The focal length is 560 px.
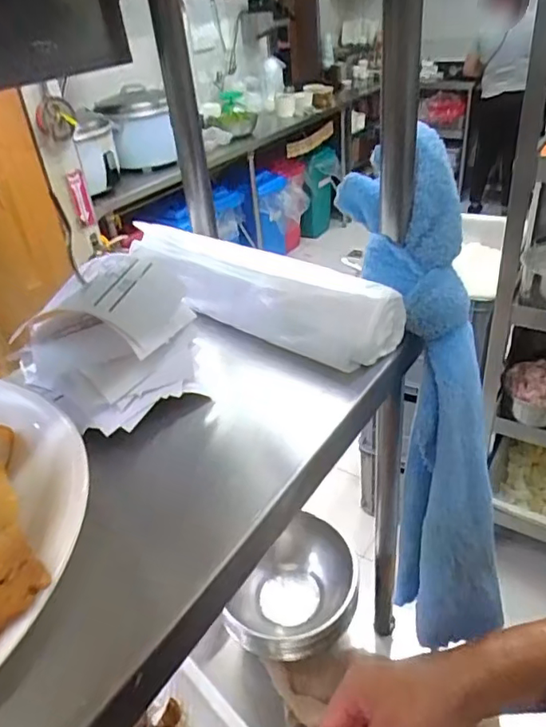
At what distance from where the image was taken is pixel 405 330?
408 millimetres

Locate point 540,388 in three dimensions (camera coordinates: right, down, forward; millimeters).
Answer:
(663, 62, 1380)

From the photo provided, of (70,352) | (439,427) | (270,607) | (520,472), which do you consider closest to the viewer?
(70,352)

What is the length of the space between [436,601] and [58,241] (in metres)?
1.962

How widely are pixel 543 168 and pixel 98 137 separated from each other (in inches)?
84.15

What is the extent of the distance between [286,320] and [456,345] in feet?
0.416

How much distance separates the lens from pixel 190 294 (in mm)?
476

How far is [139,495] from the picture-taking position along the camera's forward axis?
35.9 cm

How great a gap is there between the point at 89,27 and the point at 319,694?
72.6cm

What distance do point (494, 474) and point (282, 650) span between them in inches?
51.00

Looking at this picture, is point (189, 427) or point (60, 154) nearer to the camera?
point (189, 427)

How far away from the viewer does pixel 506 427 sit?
1411 millimetres

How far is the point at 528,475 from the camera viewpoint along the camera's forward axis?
5.566 ft

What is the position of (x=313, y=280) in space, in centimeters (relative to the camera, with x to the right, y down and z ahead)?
(2.9, -6.0, 39.8)

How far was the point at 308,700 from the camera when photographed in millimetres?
637

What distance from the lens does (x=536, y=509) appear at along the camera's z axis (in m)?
1.551

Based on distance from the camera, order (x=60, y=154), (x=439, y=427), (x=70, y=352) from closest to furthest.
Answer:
(x=70, y=352) < (x=439, y=427) < (x=60, y=154)

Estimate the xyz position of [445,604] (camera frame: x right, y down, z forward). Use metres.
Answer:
(0.167, 0.235, 0.541)

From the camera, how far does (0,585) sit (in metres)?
0.199

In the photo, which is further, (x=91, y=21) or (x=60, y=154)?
(x=60, y=154)

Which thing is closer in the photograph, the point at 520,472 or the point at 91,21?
the point at 91,21

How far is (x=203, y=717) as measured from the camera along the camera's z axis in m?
0.618

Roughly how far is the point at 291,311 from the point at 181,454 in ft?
0.416
